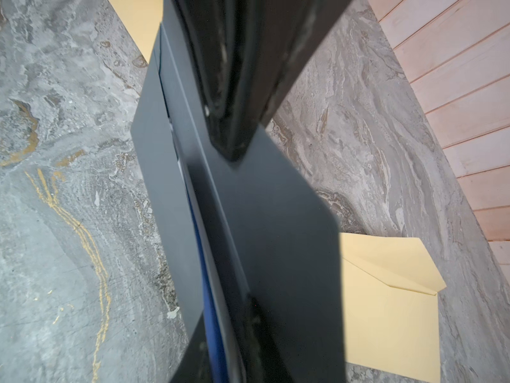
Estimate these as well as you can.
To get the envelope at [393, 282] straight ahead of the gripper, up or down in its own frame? In the end effector's frame, the vertical direction toward the envelope at [393, 282] is down.
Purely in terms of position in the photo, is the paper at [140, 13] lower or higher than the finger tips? The paper at [140, 13] is higher in the photo.
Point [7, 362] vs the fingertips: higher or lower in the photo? In the photo, point [7, 362] appears lower than the fingertips.
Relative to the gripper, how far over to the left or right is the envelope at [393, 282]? The sideways correction needed to align the end effector with the envelope at [393, 282] is 22.2 cm to the right.
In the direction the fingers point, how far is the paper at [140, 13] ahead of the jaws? Only counting the approach direction, the paper at [140, 13] is forward of the fingertip plane by 23.0 cm.
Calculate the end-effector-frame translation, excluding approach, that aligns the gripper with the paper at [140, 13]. Centering the claw on the paper at [140, 13] means moving it 10.5 cm to the left and 14.4 cm up.
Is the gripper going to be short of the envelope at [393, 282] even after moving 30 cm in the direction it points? no
